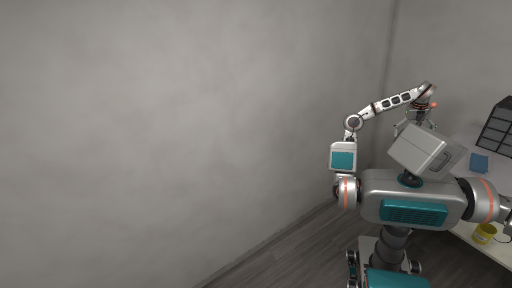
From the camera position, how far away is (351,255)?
164.5 centimetres

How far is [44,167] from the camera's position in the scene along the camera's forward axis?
3.574ft

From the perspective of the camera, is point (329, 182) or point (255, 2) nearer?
point (255, 2)

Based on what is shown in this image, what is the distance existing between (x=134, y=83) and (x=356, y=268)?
7.052 feet

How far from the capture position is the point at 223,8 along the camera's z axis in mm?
1154

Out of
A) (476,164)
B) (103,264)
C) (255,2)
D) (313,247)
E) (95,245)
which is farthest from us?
(313,247)

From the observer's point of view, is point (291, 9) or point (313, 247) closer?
point (291, 9)

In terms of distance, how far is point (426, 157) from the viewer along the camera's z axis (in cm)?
83.2

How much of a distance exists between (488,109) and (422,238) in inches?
51.17

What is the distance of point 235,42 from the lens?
1.262m

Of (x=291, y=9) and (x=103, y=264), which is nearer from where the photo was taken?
(x=291, y=9)

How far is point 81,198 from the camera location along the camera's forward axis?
1.241 meters

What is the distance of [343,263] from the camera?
206.6 centimetres

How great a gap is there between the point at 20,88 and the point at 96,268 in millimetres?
1237

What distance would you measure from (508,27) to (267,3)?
1.403 metres

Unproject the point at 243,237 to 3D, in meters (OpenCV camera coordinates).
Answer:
(-0.123, 0.918, 2.133)

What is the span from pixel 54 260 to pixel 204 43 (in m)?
1.585

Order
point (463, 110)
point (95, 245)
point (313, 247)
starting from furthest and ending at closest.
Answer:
1. point (313, 247)
2. point (463, 110)
3. point (95, 245)

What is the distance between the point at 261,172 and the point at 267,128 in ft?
1.336

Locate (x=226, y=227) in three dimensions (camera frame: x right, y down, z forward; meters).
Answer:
(-0.264, 0.749, 1.947)

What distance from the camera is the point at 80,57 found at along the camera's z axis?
3.180ft

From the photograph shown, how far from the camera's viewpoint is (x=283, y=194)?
2.131 meters

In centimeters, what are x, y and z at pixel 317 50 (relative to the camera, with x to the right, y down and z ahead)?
(44.2, -67.2, 156.2)
